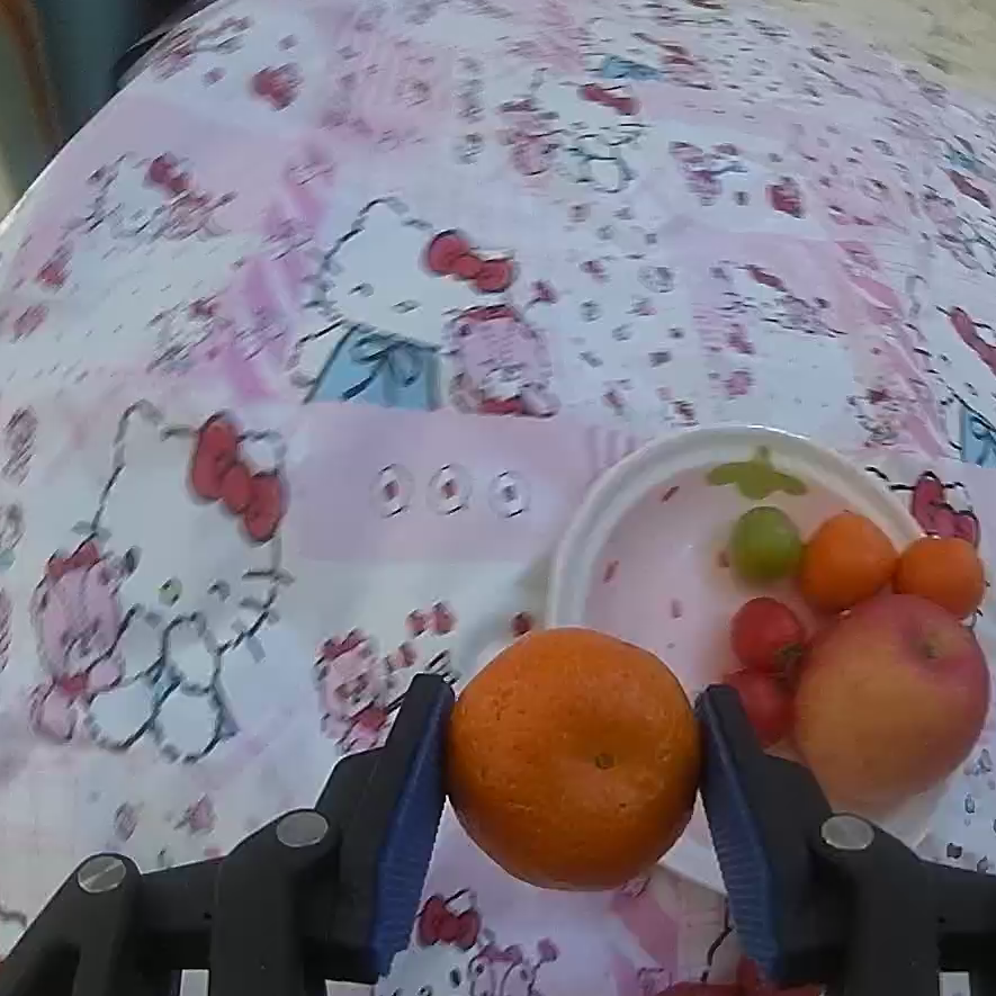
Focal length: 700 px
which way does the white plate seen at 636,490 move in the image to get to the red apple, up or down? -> down
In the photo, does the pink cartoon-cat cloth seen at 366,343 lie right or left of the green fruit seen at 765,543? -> left
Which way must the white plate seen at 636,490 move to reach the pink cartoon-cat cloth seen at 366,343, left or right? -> left
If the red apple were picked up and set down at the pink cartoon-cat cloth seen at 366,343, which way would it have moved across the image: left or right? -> left
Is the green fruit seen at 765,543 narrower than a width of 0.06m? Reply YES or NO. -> YES
